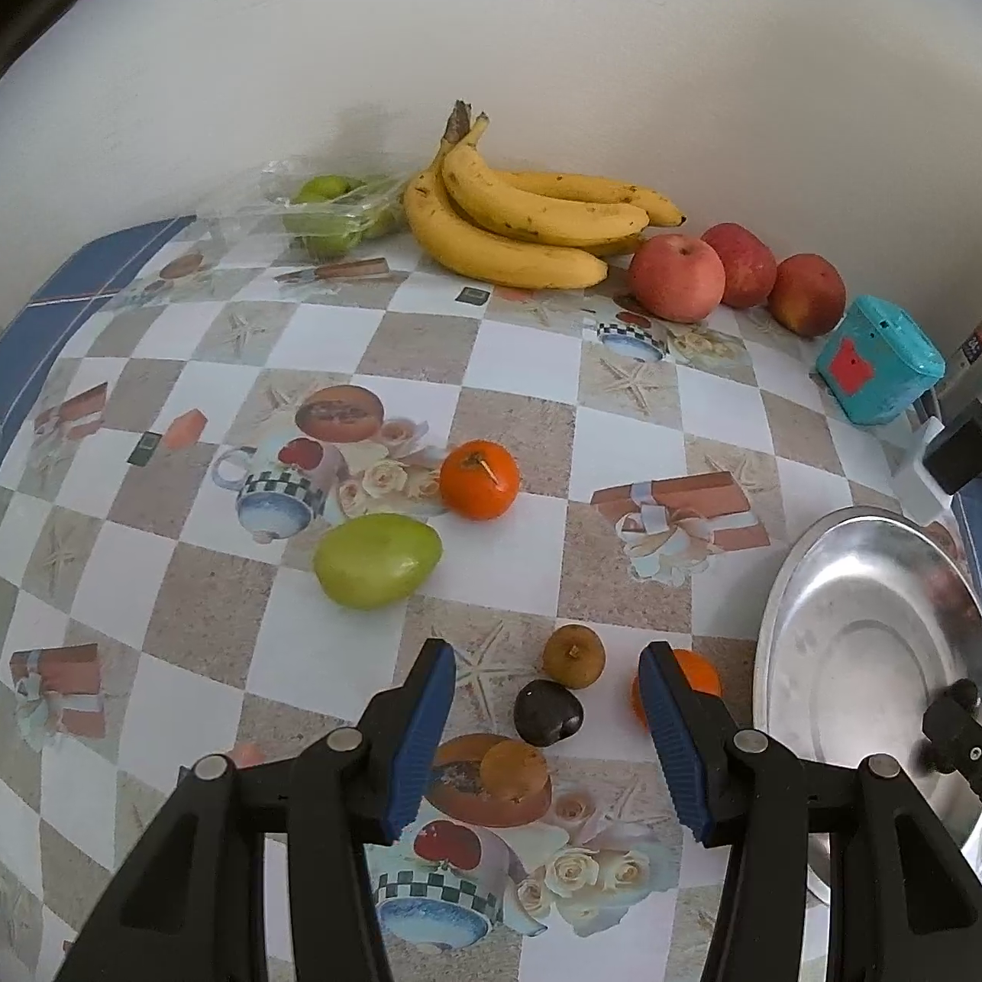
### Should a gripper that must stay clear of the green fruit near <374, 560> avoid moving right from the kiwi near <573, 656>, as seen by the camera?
No.

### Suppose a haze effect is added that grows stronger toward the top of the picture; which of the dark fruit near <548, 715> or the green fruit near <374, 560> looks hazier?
The green fruit.

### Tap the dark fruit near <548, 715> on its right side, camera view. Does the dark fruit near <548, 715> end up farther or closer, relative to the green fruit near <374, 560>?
Closer.

